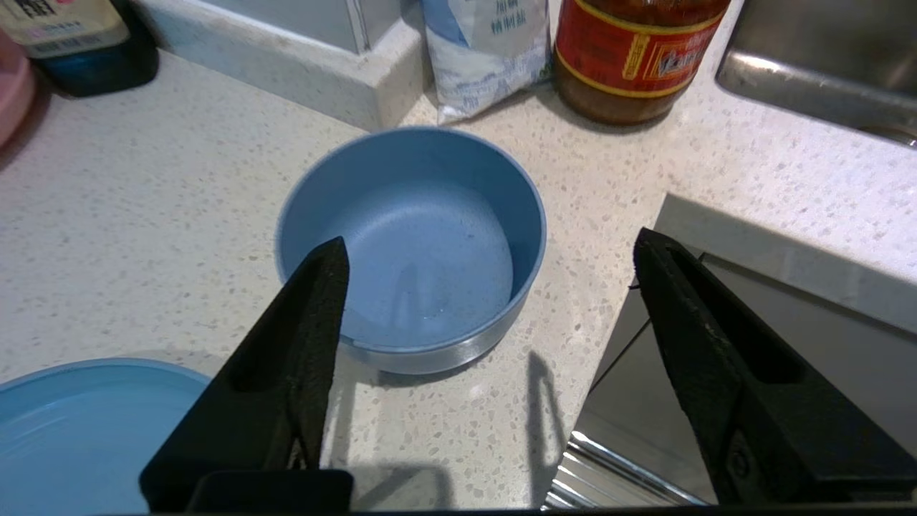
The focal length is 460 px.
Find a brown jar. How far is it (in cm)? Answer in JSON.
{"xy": [630, 56], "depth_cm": 24.3}
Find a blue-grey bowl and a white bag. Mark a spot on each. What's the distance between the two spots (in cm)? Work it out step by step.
Blue-grey bowl: pixel (409, 244), depth ≈ 24.9 cm
White bag: pixel (488, 49), depth ≈ 27.3 cm
Gap in the image plane ≈ 12.5 cm
Depth gap = 27.3 - 24.9 = 2.4 cm
Straight-line distance = sqrt(gap in the image plane^2 + depth gap^2) = sqrt(12.5^2 + 2.4^2) = 12.7 cm
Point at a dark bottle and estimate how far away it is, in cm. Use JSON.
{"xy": [79, 43], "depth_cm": 30.3}
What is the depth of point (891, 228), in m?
0.23
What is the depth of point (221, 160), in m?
0.30
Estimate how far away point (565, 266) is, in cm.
24.7
